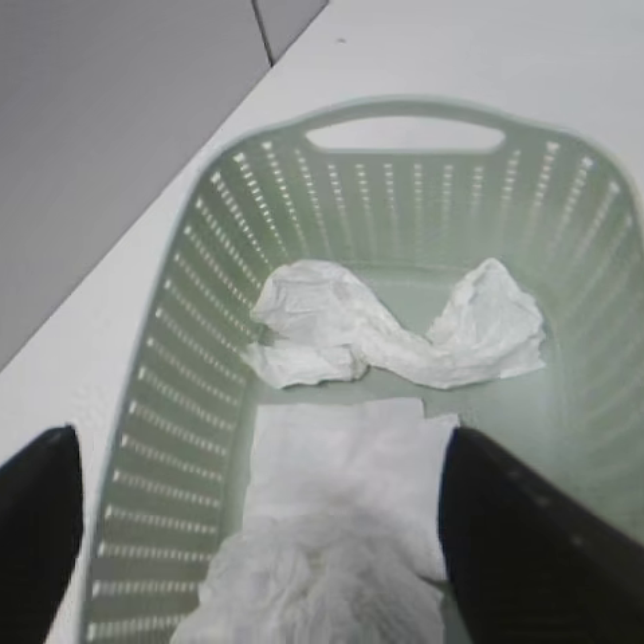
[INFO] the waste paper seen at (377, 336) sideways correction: right 5 cm
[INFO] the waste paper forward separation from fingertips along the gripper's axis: 17 cm
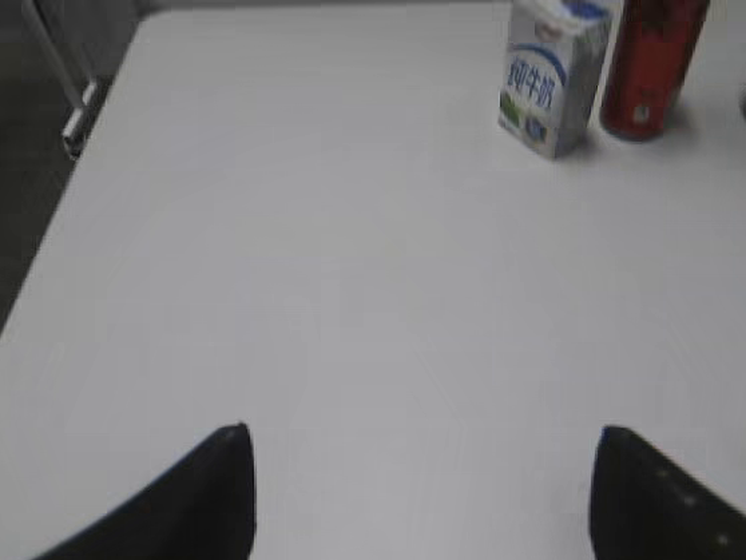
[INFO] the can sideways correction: right 17 cm
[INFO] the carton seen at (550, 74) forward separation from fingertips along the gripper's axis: 39 cm
